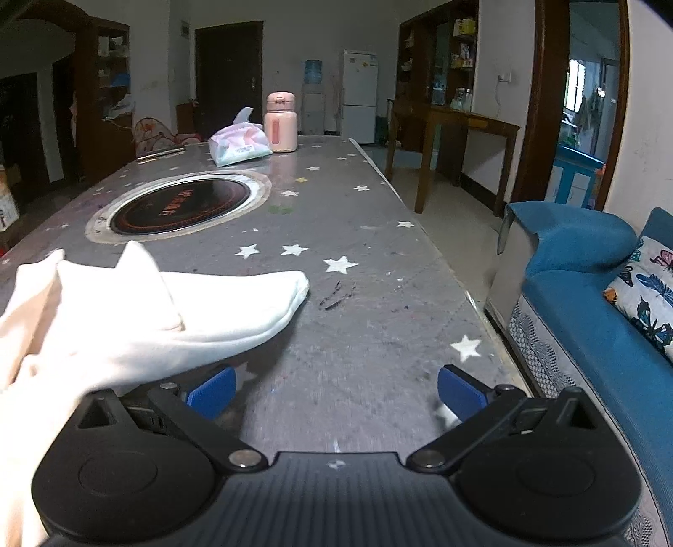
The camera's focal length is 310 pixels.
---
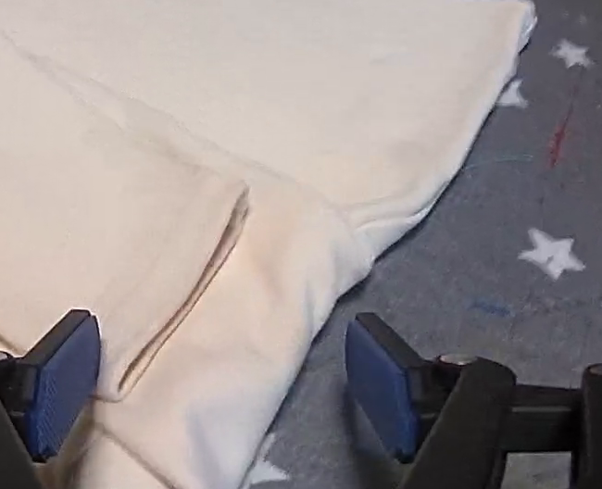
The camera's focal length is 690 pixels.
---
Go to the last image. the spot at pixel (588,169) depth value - 28.1 centimetres
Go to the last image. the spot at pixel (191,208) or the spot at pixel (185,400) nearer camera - The spot at pixel (185,400)
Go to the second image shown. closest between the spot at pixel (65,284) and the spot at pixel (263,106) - The spot at pixel (65,284)
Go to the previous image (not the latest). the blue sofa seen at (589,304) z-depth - 76.4 centimetres
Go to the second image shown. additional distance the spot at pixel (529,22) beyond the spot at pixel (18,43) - 6.1 centimetres
